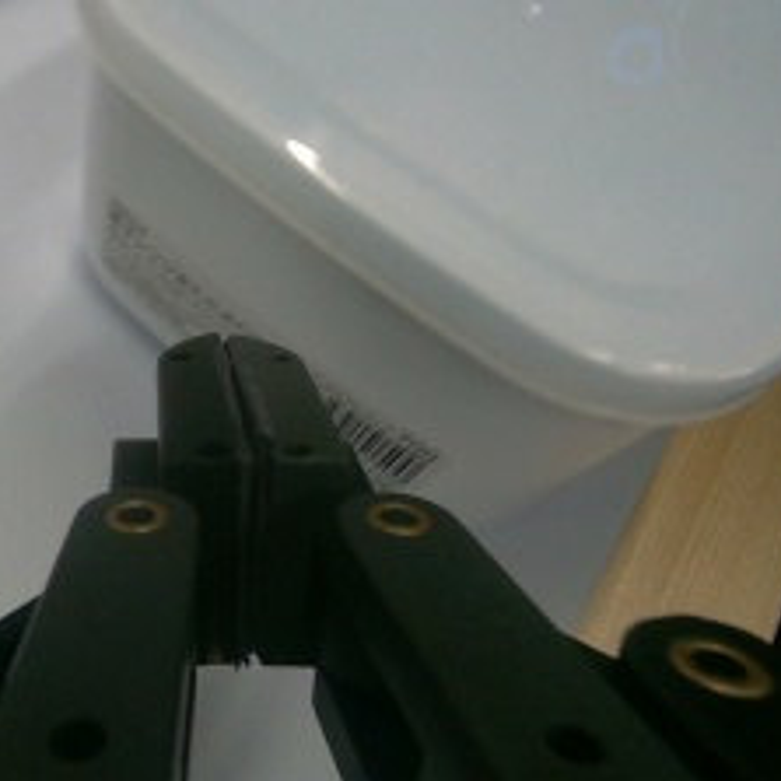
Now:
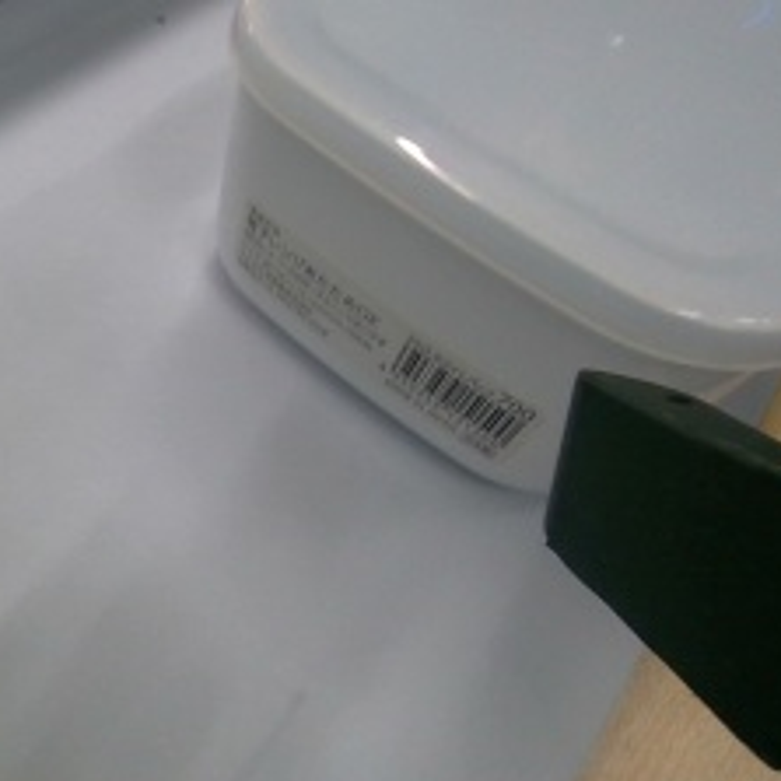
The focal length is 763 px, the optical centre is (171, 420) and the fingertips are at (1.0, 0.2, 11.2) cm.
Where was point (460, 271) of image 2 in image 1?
[344, 295]
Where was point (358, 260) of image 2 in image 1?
[230, 274]
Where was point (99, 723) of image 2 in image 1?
out of view
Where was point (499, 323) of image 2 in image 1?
[390, 357]
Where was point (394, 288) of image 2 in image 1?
[276, 307]
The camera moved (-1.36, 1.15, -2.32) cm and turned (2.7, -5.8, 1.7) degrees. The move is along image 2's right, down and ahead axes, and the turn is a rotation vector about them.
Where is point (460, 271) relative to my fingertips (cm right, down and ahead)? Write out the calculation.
In image 1: (344, 295)
Lens distortion: small
Without the rotation = (344, 295) rotated by (-2.7, 5.8, -1.7) degrees = (423, 322)
Parallax in y = 322 - 271 = 51 px
Pixels from centre = 322 - 420 = -98 px
Depth = (focal length * move down - pixels from centre * move ahead) / parallax = (763 * 1.15 - (-98) * (-2.32)) / 51 = (877.45 - 227.36) / 51 = 650.09 / 51 = 12.7 cm
Right of the camera = (x - centre x) * depth / focal length = (460 - 171) * 12.7 / 763 = 4.8 cm
Down from the camera = (y - centre y) * depth / focal length = (271 - 420) * 12.7 / 763 = -2.5 cm
Offset = (right, down, depth) - fingertips = (4.8, -2.5, 12.7) - (1.0, 0.2, 11.2) = (3.8, -2.7, 1.5) cm
Between the fingers? no
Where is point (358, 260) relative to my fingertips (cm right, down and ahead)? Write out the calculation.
In image 1: (230, 274)
Lens distortion: small
Without the rotation = (230, 274) rotated by (-2.7, 5.8, -1.7) degrees = (304, 307)
Parallax in x = 304 - 358 = -54 px
Pixels from centre = 304 - 171 = 133 px
Depth = (focal length * move right - pixels from centre * move ahead) / parallax = (763 * (-1.36) - 133 * (-2.32)) / (-54) = (-1037.68 - (-308.56)) / (-54) = -729.12 / (-54) = 13.5 cm
Right of the camera = (x - centre x) * depth / focal length = (358 - 171) * 13.5 / 763 = 3.3 cm
Down from the camera = (y - centre y) * depth / focal length = (260 - 420) * 13.5 / 763 = -2.8 cm
Offset = (right, down, depth) - fingertips = (3.3, -2.8, 13.5) - (1.0, 0.2, 11.2) = (2.3, -3.0, 2.3) cm
Between the fingers? no
